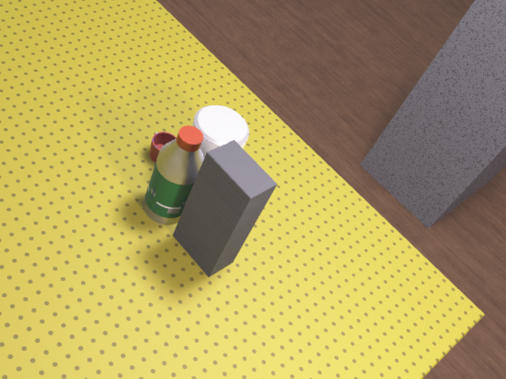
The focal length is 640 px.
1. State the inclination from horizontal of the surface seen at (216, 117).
0°.
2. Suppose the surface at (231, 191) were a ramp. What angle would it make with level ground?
90°.
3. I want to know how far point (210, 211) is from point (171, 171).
7 cm.
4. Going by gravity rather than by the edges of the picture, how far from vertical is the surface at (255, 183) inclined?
90°.
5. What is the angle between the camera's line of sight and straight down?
45°.
